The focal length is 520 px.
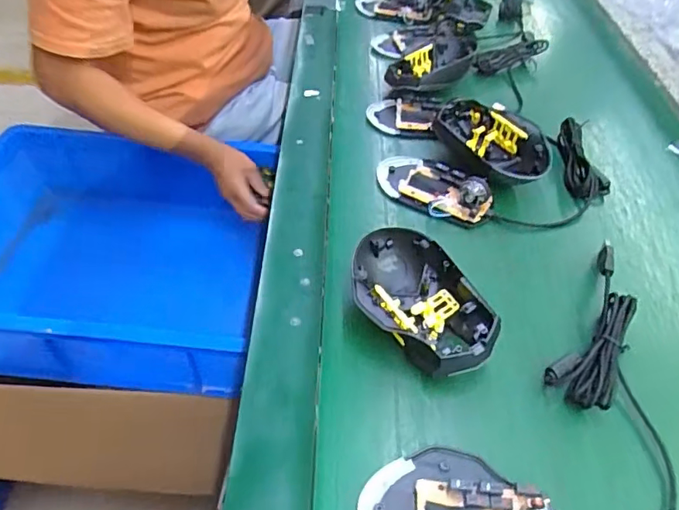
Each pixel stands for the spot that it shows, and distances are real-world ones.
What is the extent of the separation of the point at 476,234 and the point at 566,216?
0.085 metres

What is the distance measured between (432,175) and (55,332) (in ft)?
1.540

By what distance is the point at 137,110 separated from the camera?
729mm

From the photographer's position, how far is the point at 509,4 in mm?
753

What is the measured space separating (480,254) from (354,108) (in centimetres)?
23.8

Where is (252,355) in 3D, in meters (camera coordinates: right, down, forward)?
(-0.061, 0.070, 0.364)

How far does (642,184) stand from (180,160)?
0.629m

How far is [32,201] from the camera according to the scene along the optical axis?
0.866 meters

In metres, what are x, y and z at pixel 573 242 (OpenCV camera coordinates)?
(0.202, -0.011, 0.448)

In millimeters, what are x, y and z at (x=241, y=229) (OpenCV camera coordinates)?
(-153, -39, 807)

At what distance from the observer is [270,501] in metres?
0.305

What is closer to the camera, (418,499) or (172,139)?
(418,499)

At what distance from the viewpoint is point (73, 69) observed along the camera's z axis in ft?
2.202

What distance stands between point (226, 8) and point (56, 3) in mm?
248

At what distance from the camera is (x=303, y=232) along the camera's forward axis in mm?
448

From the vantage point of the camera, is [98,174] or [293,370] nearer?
[293,370]

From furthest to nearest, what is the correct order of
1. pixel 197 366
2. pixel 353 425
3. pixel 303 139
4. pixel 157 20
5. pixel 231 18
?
pixel 231 18
pixel 157 20
pixel 197 366
pixel 303 139
pixel 353 425

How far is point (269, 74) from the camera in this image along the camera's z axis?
35.80 inches

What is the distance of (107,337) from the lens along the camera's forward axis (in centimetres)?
61.0

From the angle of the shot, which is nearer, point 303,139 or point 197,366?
point 303,139

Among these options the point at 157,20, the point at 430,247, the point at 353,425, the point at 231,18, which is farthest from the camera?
the point at 231,18

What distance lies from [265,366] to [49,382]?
494mm

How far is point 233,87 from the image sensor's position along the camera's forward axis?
34.20 inches
